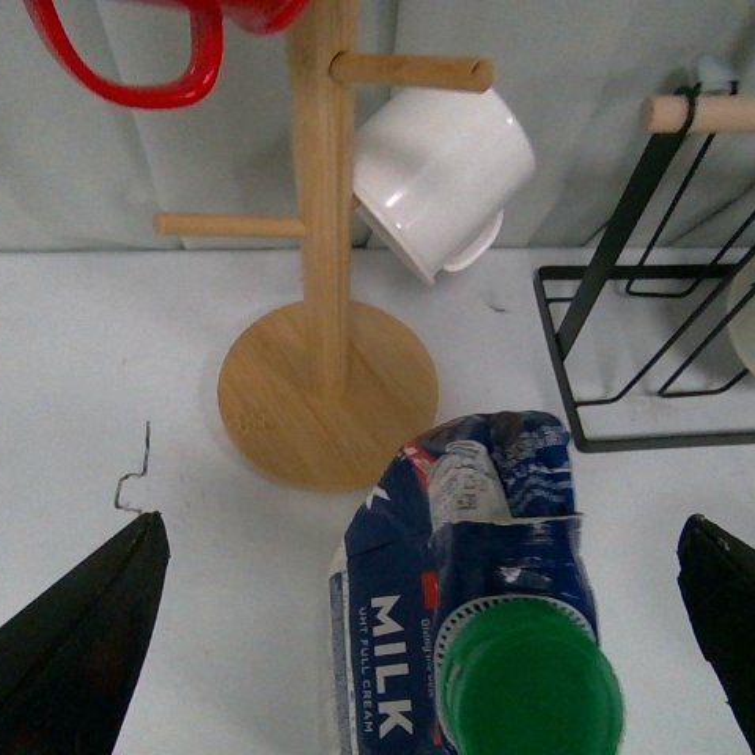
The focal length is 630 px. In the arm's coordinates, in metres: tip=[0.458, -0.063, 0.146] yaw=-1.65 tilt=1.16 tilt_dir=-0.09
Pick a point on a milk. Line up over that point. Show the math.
Milk: at (482, 628)
Where the gripper would land: (364, 666)
Error right in the image ≈ 0.014 m
Error up in the image ≈ -0.013 m (measured parallel to the ground, though from here the point appears above the landing spot)
Image right, in the arm's axes = (cos(yaw), sin(yaw)) = (cos(-1.65), sin(-1.65)) = (-0.079, -0.997)
Image up, in the arm's axes = (-sin(yaw), cos(yaw)) = (0.997, -0.079)
Move = error right × image right + error up × image up = 0.014 × (-0.079, -0.997) + (-0.013) × (0.997, -0.079) = (-0.014, -0.013) m
Goal = tip + move = (0.458, -0.063) + (-0.014, -0.013) = (0.444, -0.076) m
Length of the move = √((-0.014)² + (-0.013)²) = 0.019 m
Lined up to begin with (within 0.02 m)? 0.019 < 0.02, so yes
